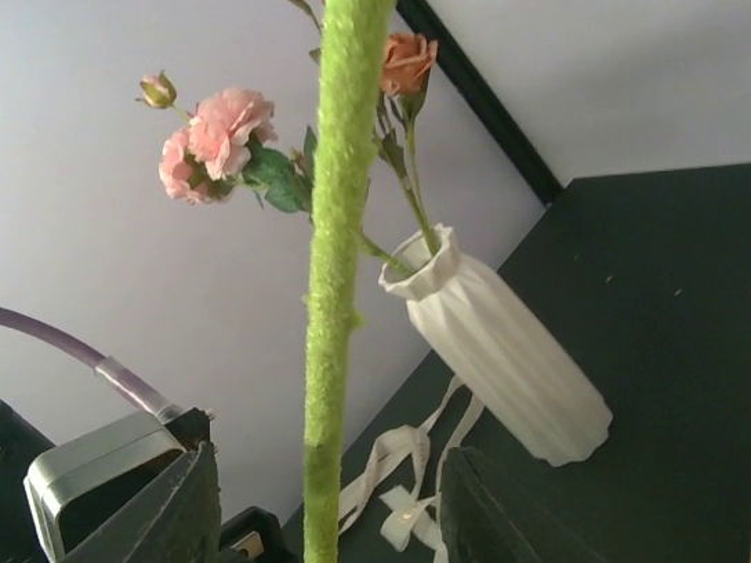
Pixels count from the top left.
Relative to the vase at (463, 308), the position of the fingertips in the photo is lower.
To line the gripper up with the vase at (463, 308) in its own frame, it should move 0.104m right and 0.120m down.
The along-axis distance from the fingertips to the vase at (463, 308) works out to 0.291m.
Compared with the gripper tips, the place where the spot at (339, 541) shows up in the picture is lower.
